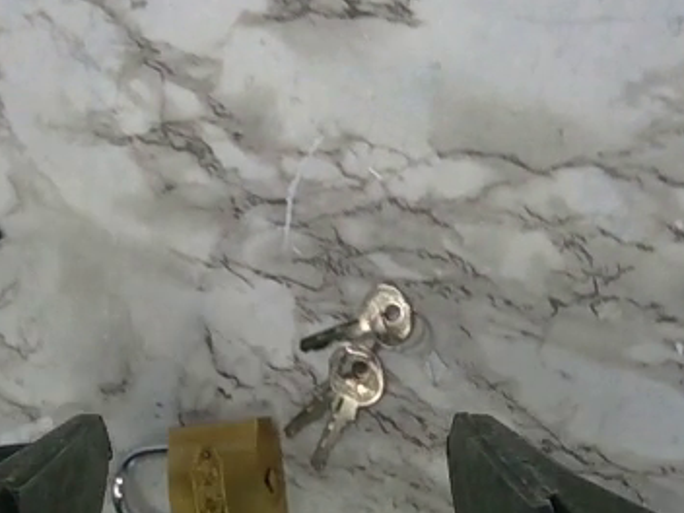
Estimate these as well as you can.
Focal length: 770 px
1. Which sideways direction, as seen in the image, moves the gripper away from the key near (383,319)?
left
2. Is the brass padlock to the left or right of the key in the image?
left
3. Assess: does a 100 millimetres forward motion of the gripper take the fingertips past the brass padlock?
yes
4. In the image, is the key up or down from the brass padlock?
up
